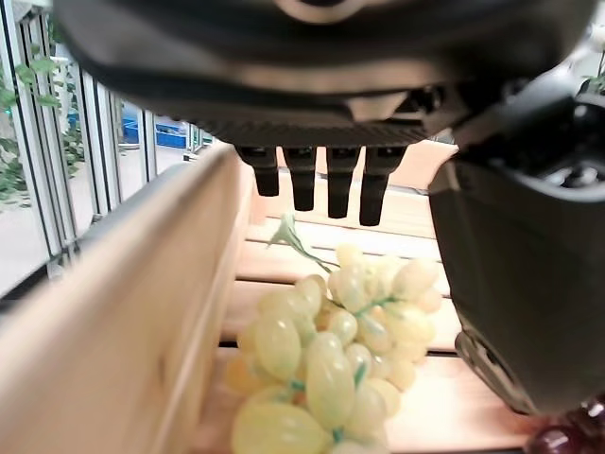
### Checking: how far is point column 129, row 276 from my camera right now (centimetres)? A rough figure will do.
~6 centimetres.

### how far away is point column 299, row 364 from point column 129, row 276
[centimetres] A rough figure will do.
~8 centimetres.

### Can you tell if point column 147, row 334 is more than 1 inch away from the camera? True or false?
True.

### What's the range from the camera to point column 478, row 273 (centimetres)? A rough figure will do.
~7 centimetres.

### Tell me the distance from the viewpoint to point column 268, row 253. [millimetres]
~261 millimetres.

